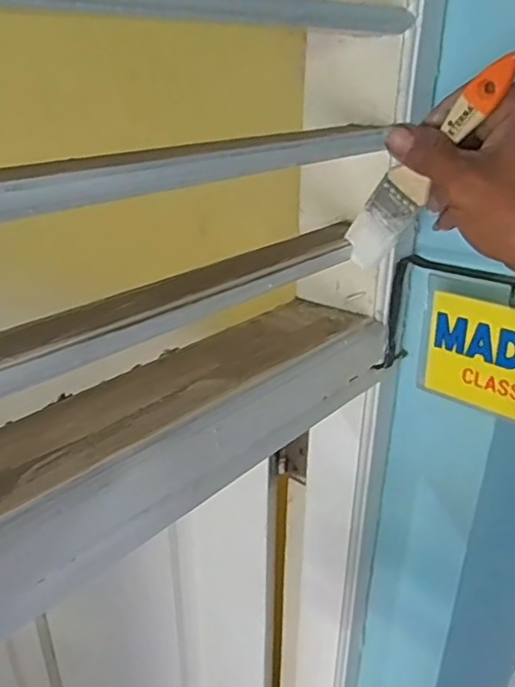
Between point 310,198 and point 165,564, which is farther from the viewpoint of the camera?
point 165,564

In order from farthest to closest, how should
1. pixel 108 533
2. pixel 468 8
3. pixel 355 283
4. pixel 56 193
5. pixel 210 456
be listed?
pixel 355 283 → pixel 468 8 → pixel 210 456 → pixel 108 533 → pixel 56 193

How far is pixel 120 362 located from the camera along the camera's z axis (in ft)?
1.495

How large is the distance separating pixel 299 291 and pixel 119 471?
31.5 cm

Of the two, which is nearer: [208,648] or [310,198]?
[310,198]

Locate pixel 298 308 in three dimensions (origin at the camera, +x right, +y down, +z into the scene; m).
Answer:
(0.040, -0.034, 0.576)

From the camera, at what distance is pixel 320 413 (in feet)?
1.704

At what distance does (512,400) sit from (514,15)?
302 mm

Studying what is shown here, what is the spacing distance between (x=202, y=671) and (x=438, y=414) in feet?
2.054

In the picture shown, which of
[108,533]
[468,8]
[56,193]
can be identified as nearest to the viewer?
[56,193]

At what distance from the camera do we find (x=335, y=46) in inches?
19.55

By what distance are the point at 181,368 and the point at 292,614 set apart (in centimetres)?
52.1

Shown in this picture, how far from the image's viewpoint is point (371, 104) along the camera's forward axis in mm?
492

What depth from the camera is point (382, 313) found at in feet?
1.816

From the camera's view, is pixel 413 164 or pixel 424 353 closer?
pixel 413 164

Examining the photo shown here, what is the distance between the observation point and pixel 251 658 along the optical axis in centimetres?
85.8

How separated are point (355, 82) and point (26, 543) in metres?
0.430

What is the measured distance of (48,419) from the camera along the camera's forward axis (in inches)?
15.45

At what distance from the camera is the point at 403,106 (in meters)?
0.478

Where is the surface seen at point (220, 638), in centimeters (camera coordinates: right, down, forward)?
(-5.7, 45.2, 86.5)

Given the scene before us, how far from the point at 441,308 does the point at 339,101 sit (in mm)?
201

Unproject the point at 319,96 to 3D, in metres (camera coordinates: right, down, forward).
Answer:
(0.054, -0.215, 0.519)

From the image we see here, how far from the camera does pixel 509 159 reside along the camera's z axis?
1.104 feet
